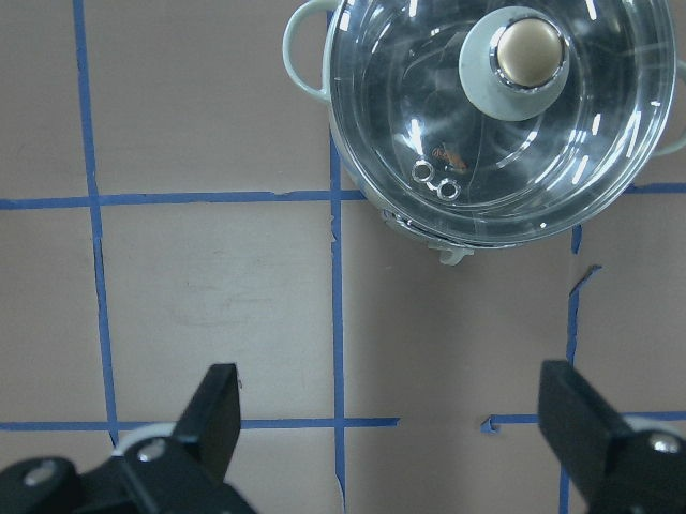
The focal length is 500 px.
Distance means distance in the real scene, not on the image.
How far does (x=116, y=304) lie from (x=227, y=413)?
16.88 inches

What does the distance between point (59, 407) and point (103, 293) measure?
133mm

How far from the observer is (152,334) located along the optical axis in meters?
0.511

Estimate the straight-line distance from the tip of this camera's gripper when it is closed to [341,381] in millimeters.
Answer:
371

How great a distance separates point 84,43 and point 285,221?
0.831 feet

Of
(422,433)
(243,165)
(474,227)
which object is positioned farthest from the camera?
(422,433)

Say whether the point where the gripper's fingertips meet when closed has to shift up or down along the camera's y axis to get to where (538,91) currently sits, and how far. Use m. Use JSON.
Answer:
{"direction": "up", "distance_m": 0.134}

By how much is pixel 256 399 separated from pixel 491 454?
0.253 metres

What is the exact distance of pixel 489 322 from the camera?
1.669 feet

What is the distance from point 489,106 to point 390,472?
1.286ft

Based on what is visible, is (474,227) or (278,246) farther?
(278,246)

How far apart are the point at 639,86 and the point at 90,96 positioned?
0.474 meters

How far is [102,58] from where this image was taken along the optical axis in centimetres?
47.6

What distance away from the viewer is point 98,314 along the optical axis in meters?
0.509

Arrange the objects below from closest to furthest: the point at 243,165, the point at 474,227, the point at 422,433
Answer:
the point at 474,227 < the point at 243,165 < the point at 422,433

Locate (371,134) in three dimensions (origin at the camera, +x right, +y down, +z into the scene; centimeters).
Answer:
(1.5, -9.0, 37.4)

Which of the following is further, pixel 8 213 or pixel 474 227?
pixel 8 213

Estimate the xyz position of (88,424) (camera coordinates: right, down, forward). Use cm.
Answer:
(-27.6, 17.8, 52.5)

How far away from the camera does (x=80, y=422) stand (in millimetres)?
524

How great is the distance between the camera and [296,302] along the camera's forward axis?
0.507 m

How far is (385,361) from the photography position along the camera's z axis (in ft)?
1.688

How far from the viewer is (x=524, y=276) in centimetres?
50.2

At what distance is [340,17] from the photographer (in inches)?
13.51

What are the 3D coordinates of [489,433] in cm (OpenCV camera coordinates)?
(14.4, 18.6, 52.4)

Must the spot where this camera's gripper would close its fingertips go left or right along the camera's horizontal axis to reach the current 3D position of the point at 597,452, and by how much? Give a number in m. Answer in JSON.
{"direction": "right", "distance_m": 0.043}

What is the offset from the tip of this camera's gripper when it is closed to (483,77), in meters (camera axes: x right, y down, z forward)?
(0.069, -0.147, 0.148)

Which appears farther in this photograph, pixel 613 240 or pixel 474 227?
pixel 613 240
